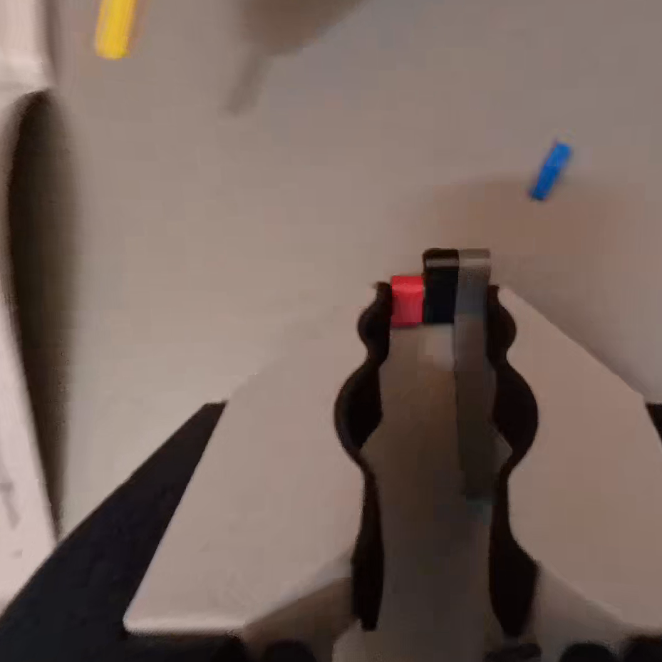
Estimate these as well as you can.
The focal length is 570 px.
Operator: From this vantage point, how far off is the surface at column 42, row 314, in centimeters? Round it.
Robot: 16 centimeters
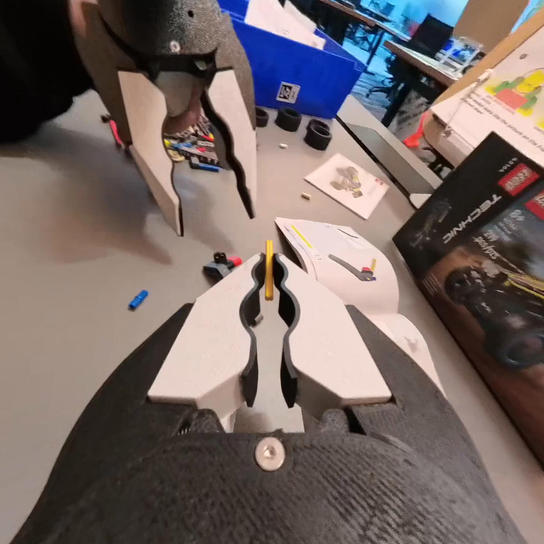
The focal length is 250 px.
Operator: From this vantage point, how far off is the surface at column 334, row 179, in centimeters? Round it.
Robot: 39 centimeters
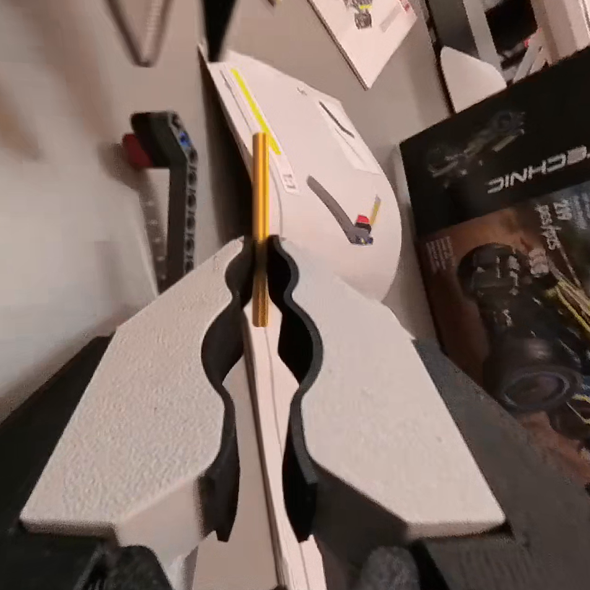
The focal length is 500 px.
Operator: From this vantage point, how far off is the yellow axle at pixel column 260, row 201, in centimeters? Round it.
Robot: 14 centimeters
